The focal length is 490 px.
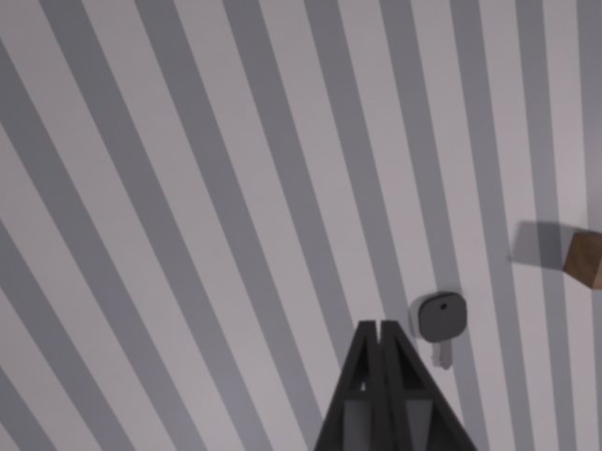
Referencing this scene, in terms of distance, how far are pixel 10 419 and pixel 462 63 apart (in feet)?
0.85

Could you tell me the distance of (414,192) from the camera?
0.23 m

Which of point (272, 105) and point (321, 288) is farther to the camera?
point (321, 288)

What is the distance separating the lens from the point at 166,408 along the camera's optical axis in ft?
0.81

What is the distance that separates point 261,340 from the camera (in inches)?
9.61

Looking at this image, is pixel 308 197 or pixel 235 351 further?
pixel 235 351

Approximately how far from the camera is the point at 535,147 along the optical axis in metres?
0.24

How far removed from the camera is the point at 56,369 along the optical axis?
229 mm

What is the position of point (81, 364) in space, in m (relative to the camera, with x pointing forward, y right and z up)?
(0.230, -0.098, -0.062)

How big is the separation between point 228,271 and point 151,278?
0.03 m

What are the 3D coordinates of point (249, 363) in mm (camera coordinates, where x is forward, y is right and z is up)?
(247, -25, -68)

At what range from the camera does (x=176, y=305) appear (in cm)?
22.9

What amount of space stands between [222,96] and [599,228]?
0.21 meters

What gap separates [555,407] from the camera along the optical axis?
11.90 inches

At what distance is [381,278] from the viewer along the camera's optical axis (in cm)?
24.5

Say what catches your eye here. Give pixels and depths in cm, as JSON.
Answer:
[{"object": "key", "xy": [443, 322], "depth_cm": 25.8}, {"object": "block", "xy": [600, 261], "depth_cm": 24.0}]

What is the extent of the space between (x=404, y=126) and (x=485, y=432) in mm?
201
